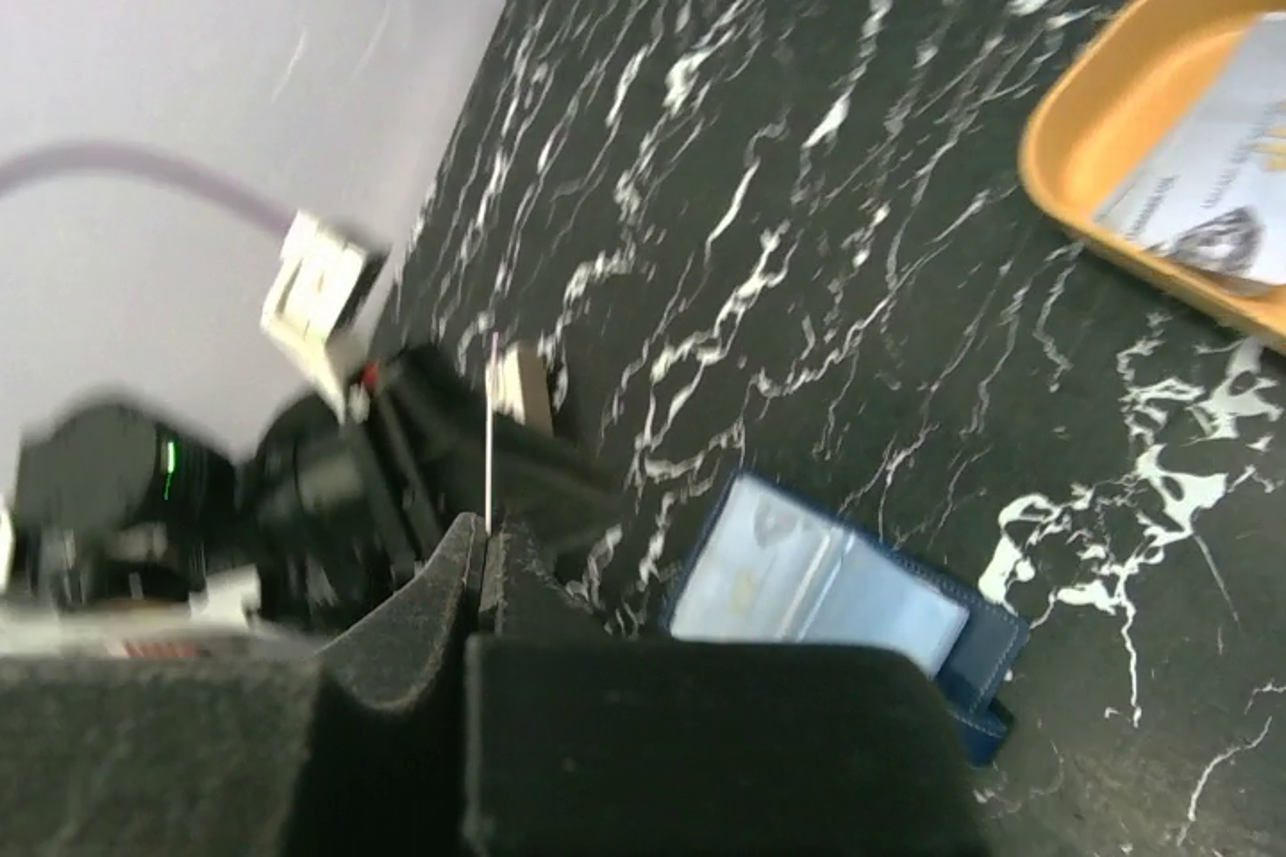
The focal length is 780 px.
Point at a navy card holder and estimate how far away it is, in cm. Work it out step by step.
Position in the image: (793, 579)
Edge pixels: (697, 547), (995, 690)
Apparent size = √((995 - 697)² + (690 - 547)²) = 331 px
True size ≈ 15.0 cm
Distance = focal length · true size / apparent size = 780 · 15.0 / 331 = 35.3 cm
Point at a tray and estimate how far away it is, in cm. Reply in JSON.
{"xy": [1145, 70], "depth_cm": 29.9}
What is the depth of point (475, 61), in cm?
70.1
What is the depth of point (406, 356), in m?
0.356
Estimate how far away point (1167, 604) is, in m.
0.281
